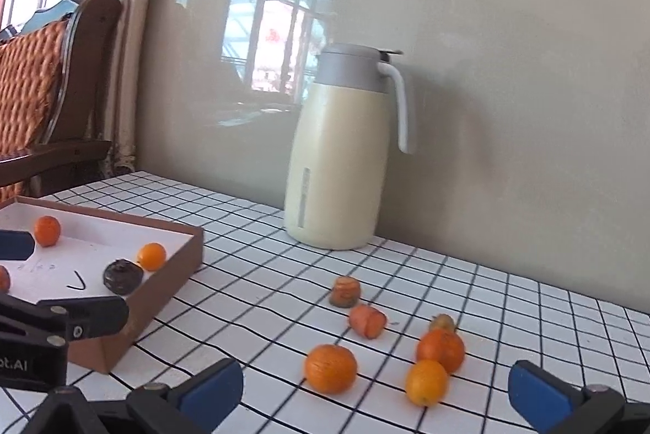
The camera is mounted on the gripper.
(1) the cream thermos jug, width
Give it in centimetres. Tell me briefly.
Solution: 13.1 cm or so.
(2) Distance from camera: which is greater, the shallow brown box or the cream thermos jug? Answer in a sentence.
Solution: The cream thermos jug is deeper.
(3) Depth estimate for the dark fruit, please. Give it in centimetres. Answer in a sentence.
Solution: It's about 35.8 cm away.
